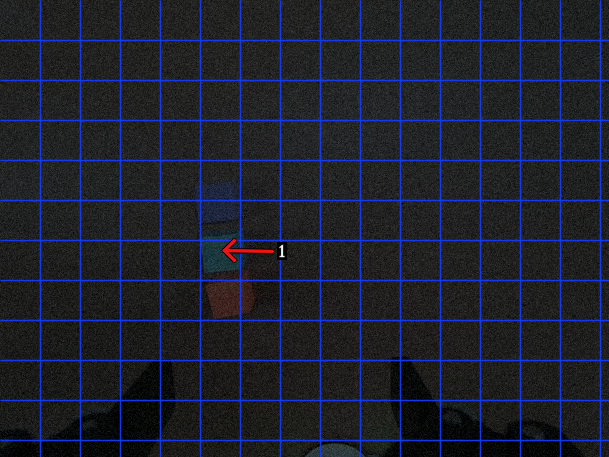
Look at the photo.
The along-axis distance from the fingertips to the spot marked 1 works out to forty-three centimetres.
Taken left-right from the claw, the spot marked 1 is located twelve centimetres left.
